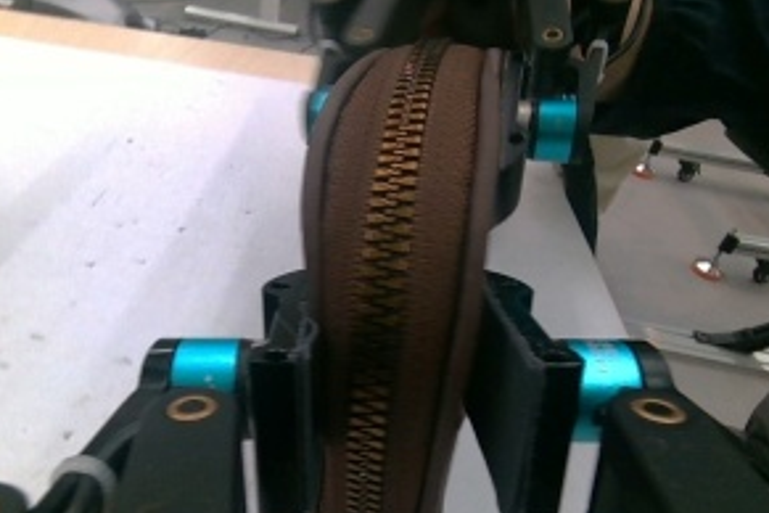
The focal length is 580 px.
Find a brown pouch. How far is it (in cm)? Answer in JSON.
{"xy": [405, 136], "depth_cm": 8.3}
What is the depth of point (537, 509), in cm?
7.7
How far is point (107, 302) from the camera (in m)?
0.214
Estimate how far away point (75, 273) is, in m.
0.224
